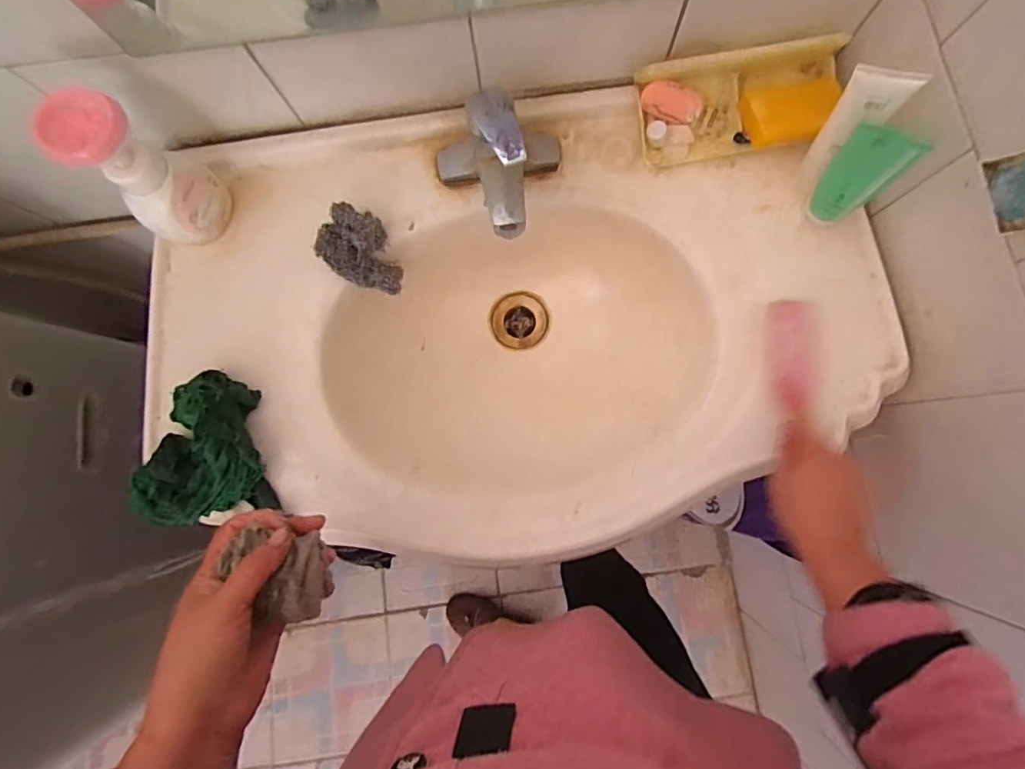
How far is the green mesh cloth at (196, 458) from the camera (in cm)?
51.9
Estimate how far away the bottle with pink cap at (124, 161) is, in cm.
51.8
